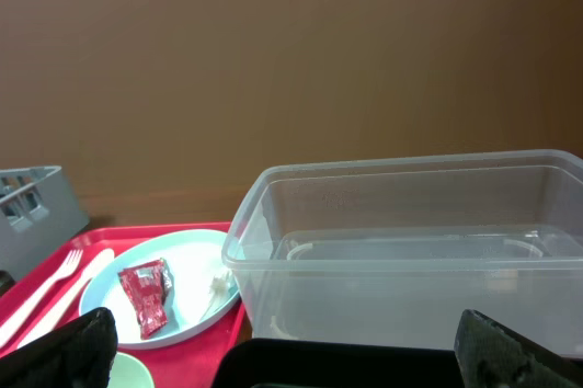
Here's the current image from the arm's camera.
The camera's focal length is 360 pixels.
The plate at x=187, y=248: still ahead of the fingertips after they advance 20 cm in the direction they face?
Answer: Yes
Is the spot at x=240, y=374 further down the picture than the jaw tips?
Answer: Yes
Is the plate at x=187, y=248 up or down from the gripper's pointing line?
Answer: Down
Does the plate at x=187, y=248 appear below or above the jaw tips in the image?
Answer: Above
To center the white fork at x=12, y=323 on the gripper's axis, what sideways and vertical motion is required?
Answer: Left: 29.0 cm, down: 20.6 cm
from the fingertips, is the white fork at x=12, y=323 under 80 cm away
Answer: Yes
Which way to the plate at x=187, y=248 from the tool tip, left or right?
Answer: Left
